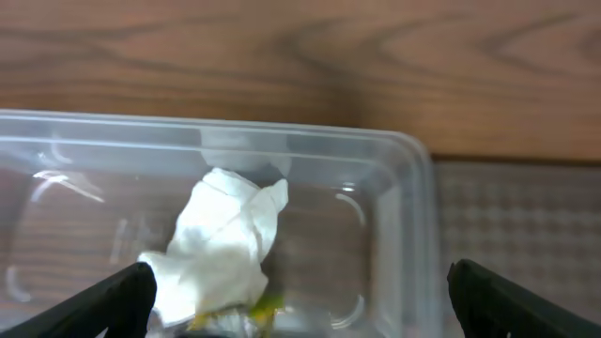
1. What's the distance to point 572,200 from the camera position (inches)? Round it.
Close to 10 inches.
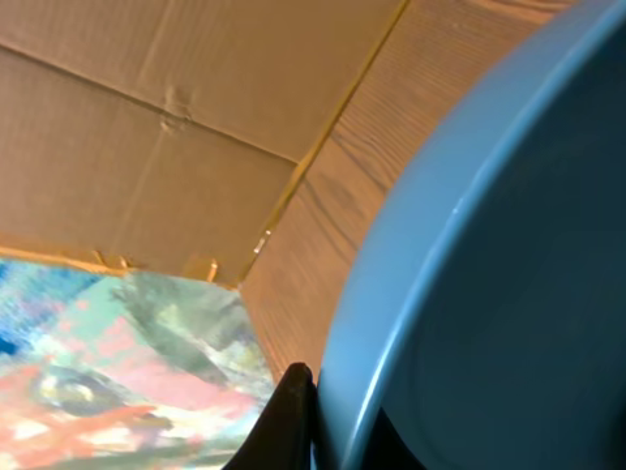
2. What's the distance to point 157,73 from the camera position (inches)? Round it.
Close to 17 inches.
